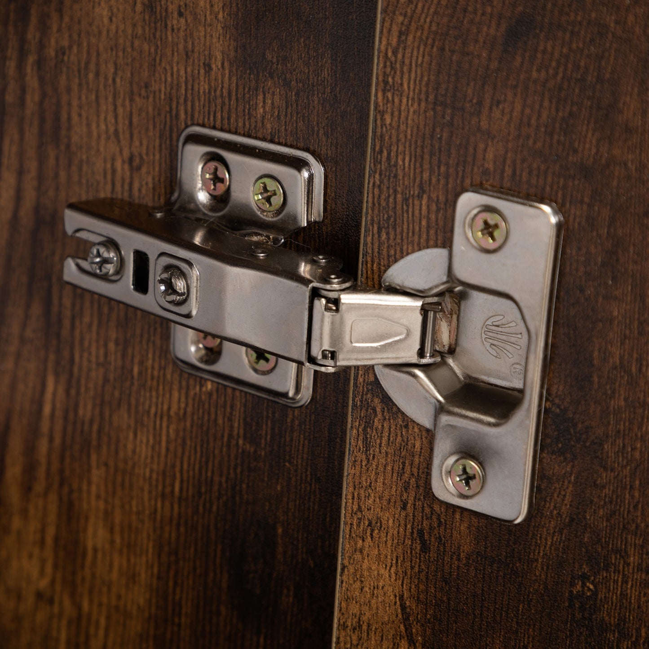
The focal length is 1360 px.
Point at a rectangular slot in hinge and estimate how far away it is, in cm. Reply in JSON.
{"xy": [140, 272], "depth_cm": 29.7}
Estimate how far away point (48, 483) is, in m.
0.366
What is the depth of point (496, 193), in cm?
24.2
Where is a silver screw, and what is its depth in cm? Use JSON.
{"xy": [488, 230], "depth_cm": 24.4}
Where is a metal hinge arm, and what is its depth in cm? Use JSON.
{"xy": [381, 328], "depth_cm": 25.5}
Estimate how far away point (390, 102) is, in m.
0.252
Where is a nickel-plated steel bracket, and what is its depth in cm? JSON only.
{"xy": [336, 321], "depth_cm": 25.4}
